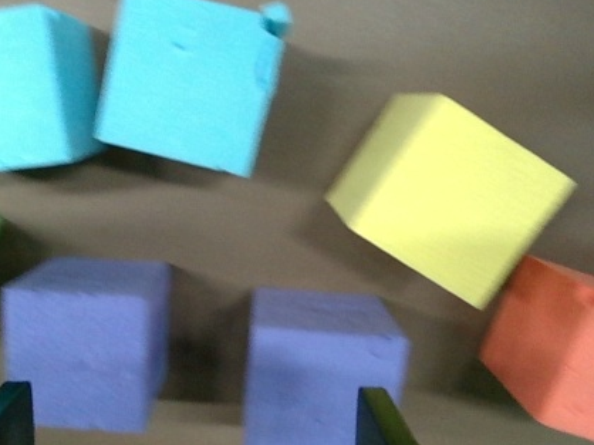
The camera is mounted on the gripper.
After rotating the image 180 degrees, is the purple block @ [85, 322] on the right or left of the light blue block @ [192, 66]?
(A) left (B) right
B
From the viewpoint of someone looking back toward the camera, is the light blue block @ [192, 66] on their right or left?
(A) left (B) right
B
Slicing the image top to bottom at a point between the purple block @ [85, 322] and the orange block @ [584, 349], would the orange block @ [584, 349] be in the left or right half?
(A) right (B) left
A
